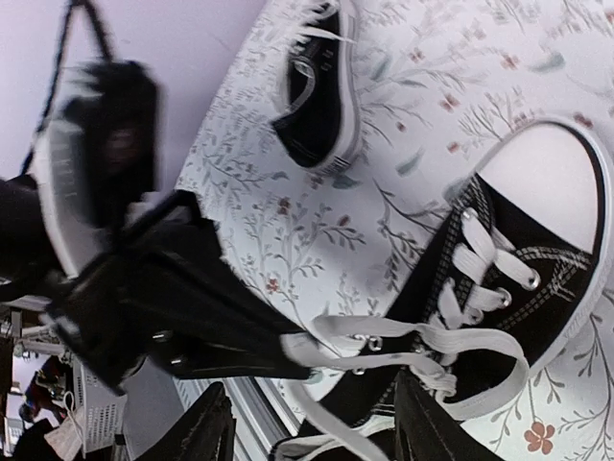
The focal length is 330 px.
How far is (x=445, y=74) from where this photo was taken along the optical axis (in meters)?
0.21

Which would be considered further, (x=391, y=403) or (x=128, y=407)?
(x=128, y=407)

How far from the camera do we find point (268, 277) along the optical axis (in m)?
0.31

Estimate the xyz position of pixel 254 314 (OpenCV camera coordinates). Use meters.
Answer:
(-0.020, 0.032, 0.119)

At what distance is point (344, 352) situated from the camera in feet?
0.73

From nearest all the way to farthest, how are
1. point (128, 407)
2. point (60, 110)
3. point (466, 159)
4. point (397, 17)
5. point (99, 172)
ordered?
1. point (60, 110)
2. point (99, 172)
3. point (466, 159)
4. point (397, 17)
5. point (128, 407)

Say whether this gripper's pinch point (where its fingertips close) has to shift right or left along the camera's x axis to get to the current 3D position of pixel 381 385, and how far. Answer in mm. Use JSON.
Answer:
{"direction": "right", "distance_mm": 36}

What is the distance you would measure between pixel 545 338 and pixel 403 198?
5.21 inches

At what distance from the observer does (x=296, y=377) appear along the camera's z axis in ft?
0.40

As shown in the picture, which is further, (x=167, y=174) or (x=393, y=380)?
(x=167, y=174)

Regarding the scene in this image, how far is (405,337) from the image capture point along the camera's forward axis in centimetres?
15.3

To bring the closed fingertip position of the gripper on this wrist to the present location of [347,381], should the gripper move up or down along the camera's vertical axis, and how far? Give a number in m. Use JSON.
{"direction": "down", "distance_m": 0.036}

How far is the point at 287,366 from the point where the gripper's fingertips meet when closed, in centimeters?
2.6

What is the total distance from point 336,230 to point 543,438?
0.672 feet

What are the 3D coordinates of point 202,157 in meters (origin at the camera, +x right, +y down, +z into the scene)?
(-0.175, -0.117, 0.515)

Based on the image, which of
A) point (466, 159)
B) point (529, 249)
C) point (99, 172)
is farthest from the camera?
point (466, 159)

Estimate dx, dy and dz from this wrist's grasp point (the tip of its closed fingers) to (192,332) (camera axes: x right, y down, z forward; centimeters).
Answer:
(-4.5, -1.3, 2.1)

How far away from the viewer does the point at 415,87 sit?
0.23 meters

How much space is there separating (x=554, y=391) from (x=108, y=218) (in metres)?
0.21

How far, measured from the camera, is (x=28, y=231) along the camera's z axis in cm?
13.1

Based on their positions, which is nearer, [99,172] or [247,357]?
[99,172]

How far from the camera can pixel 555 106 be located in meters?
0.15

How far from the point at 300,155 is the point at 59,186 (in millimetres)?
178

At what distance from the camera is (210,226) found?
17.8cm

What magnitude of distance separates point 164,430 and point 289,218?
40.1 cm

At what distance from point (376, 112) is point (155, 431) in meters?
0.57

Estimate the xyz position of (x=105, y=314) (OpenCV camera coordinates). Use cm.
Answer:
(-7.9, 3.3, 10.8)
